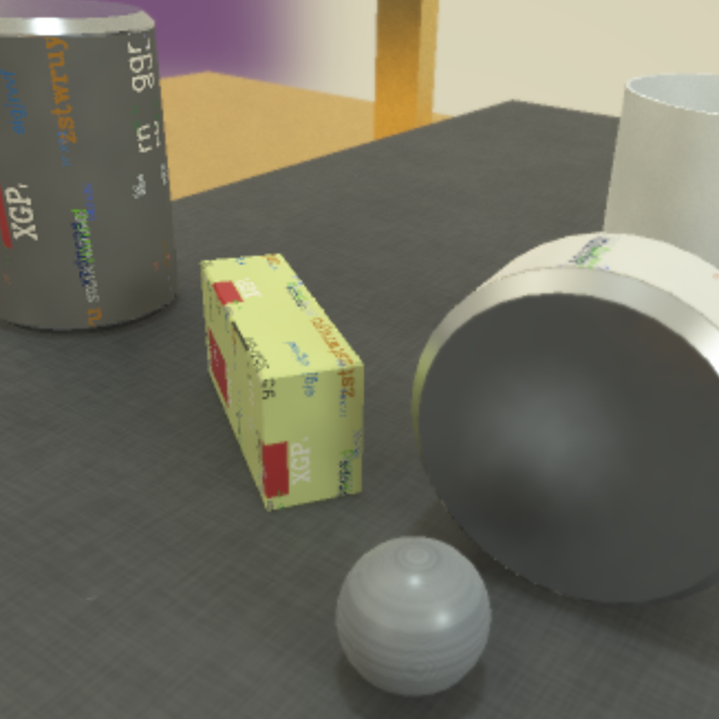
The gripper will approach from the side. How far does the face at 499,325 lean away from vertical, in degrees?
0 degrees
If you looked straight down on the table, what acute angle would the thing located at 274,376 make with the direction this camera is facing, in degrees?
20 degrees
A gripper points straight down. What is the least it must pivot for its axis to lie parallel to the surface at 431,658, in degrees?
12 degrees
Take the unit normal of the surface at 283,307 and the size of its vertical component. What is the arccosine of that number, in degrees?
0 degrees
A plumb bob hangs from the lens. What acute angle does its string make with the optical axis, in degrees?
63 degrees
